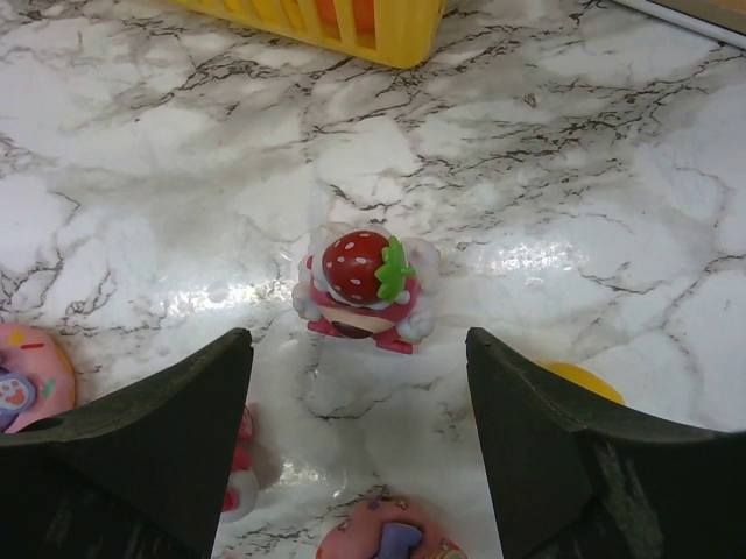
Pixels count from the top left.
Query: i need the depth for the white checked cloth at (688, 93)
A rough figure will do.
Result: no white checked cloth in this image
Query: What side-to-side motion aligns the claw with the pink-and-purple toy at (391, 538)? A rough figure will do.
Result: 11 millimetres right
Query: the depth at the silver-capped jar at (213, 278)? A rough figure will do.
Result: no silver-capped jar visible
